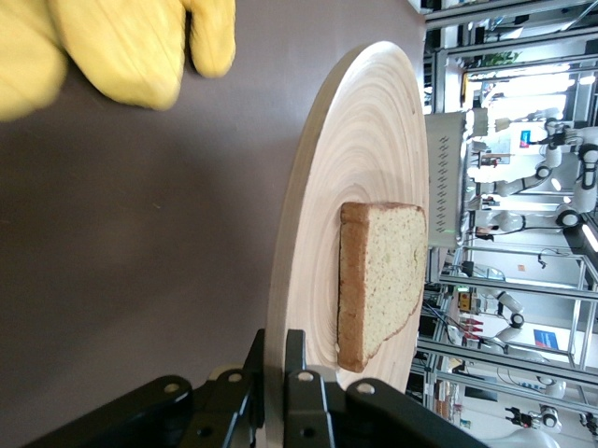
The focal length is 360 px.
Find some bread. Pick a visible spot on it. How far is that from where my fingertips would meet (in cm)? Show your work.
Where the fingertips would meet: pixel (279, 364), depth ≈ 16.4 cm
Bread: pixel (383, 235), depth ≈ 25.6 cm
Forward = object depth - fingertip depth = 25.6 - 16.4 = 9.2 cm
Right of the fingertips ≈ 6.8 cm
Down from the fingertips ≈ -5.7 cm
Distance = √(forward² + right² + down²) = √(9.2² + 6.8² + (-5.7)²) = 12.8 cm
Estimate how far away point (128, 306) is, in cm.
24.6
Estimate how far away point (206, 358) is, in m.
0.320
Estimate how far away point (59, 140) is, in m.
0.199
